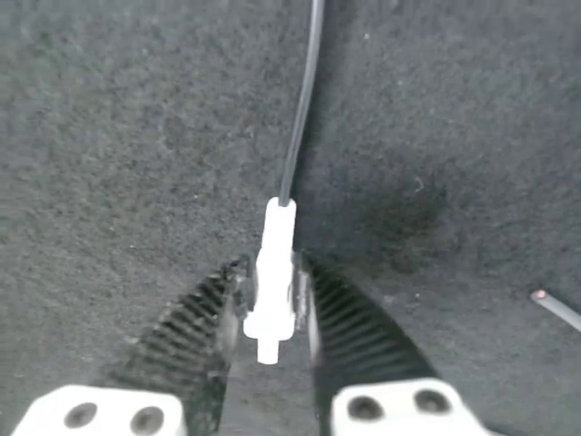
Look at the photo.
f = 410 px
<question>I want to know how far the surface at (412, 192) is from the camera. Give it in mm. Use a full sentence.</question>
<answer>The distance between the lens and the surface at (412, 192) is 110 millimetres.</answer>
<question>Is the small white plastic plug near (275, 273) less than 300 millimetres from the camera?</question>
<answer>yes</answer>
<question>Work out how far the surface at (408, 349) is from the camera's viewpoint. Give it in mm. Use a full sentence.</question>
<answer>From where the picture was taken, the surface at (408, 349) is about 90 millimetres away.</answer>
<question>Check whether the distance from the camera to the surface at (26, 307) is below 60 millimetres.</question>
<answer>no</answer>
<question>Camera distance of the surface at (451, 43) in mm? Use a full sentence.</question>
<answer>Relative to the camera, the surface at (451, 43) sits at a depth of 89 millimetres.</answer>
<question>What's the distance to the surface at (566, 153) from the camera position in mm? Use a full sentence.</question>
<answer>Relative to the camera, the surface at (566, 153) sits at a depth of 100 millimetres.</answer>
